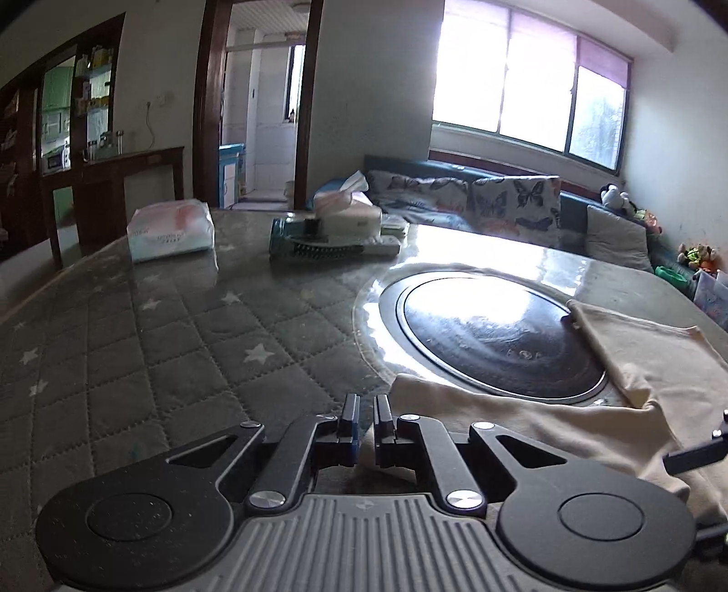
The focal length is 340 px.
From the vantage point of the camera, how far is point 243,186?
12.449 feet

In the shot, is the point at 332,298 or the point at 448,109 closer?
the point at 332,298

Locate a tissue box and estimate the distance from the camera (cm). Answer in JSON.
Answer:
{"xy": [350, 213], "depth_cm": 46.0}

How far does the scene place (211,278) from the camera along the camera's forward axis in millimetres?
355

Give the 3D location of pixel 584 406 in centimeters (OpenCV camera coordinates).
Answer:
(17.9, 6.9, 23.0)

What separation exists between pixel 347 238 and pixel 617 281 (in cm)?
51.4

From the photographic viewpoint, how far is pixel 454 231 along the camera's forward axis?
611 mm

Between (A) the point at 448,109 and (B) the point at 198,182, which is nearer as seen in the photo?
(B) the point at 198,182

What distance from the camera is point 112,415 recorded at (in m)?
0.174

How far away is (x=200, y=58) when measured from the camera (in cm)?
157.5

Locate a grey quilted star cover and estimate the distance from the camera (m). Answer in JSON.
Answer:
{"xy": [182, 346], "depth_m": 0.248}

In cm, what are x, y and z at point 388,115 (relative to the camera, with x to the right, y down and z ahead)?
(14.4, -128.8, 183.8)

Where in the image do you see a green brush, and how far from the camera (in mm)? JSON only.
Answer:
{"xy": [328, 245], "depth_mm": 419}

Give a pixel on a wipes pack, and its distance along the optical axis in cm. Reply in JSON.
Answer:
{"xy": [170, 232], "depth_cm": 38.3}

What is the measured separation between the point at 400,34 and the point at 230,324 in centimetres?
220.6

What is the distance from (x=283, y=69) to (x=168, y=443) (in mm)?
4557

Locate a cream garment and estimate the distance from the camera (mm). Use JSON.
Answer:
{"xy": [591, 437], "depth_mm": 190}

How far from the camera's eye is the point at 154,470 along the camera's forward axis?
2.42 inches

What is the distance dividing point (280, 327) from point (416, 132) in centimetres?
204.1

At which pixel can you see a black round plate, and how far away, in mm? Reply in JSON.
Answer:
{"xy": [501, 337], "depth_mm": 311}

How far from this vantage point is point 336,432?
0.358 ft

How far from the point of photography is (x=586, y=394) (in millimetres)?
242

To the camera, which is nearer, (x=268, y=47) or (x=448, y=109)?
(x=448, y=109)
